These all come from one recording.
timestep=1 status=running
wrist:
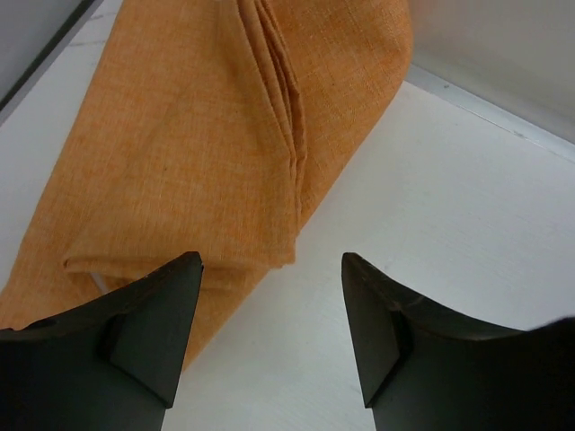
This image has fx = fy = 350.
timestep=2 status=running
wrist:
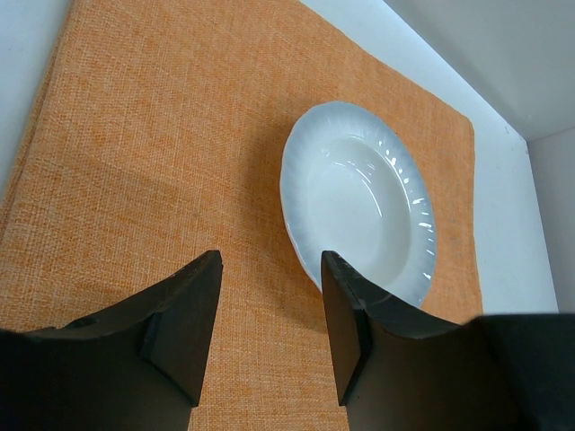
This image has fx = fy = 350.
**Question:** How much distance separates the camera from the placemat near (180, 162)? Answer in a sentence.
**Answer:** The camera sees the placemat near (180, 162) at a depth of 0.221 m.

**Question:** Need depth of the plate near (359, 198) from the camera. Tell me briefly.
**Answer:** The depth at the plate near (359, 198) is 0.314 m.

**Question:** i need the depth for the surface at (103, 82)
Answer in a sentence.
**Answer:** Measured from the camera, the surface at (103, 82) is 0.198 m away.

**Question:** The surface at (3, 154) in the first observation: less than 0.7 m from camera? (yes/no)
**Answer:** Yes

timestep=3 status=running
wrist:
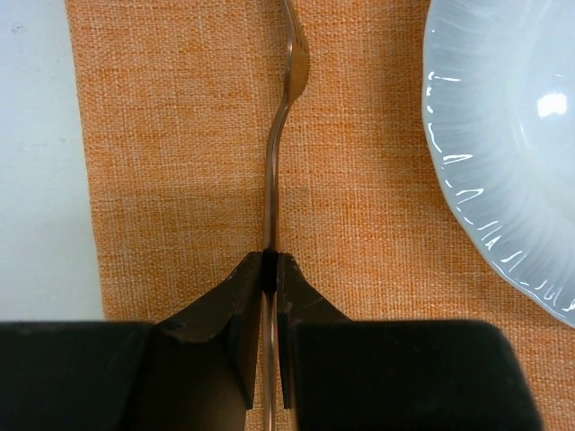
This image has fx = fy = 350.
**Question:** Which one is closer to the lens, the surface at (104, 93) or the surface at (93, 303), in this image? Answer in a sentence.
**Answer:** From the camera's viewpoint, the closer of the surface at (104, 93) and the surface at (93, 303) is the surface at (104, 93).

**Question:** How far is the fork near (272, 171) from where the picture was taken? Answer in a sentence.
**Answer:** Measured from the camera, the fork near (272, 171) is 0.148 m away.

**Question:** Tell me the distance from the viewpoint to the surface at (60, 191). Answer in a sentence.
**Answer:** The surface at (60, 191) lies at roughly 0.170 m from the camera.

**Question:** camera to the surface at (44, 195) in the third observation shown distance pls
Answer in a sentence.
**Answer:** The surface at (44, 195) in the third observation shown is at a depth of 0.171 m.

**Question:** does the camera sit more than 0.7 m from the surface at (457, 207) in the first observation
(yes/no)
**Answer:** No

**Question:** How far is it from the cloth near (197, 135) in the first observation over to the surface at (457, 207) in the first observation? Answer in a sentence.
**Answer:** Going straight from the cloth near (197, 135) in the first observation to the surface at (457, 207) in the first observation covers 0.231 m.

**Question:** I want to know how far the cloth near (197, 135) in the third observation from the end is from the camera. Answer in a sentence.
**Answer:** The camera sees the cloth near (197, 135) in the third observation from the end at a depth of 0.287 m.

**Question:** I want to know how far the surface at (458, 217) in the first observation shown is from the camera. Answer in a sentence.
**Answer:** The depth at the surface at (458, 217) in the first observation shown is 0.303 m.

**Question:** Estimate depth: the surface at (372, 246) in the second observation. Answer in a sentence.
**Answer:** The surface at (372, 246) in the second observation has a depth from the camera of 0.311 m.

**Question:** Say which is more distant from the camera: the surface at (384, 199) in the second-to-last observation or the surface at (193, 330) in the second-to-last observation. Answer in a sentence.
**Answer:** As for the surface at (384, 199) in the second-to-last observation and the surface at (193, 330) in the second-to-last observation, the farther away is the surface at (384, 199) in the second-to-last observation.

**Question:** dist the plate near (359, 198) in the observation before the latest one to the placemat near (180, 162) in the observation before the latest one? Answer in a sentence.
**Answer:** Between the plate near (359, 198) in the observation before the latest one and the placemat near (180, 162) in the observation before the latest one, the distance is 0.162 m.

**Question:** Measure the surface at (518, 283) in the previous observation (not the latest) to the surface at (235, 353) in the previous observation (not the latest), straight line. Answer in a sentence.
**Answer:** Measured in 3D, the distance from the surface at (518, 283) in the previous observation (not the latest) to the surface at (235, 353) in the previous observation (not the latest) is 0.513 m.

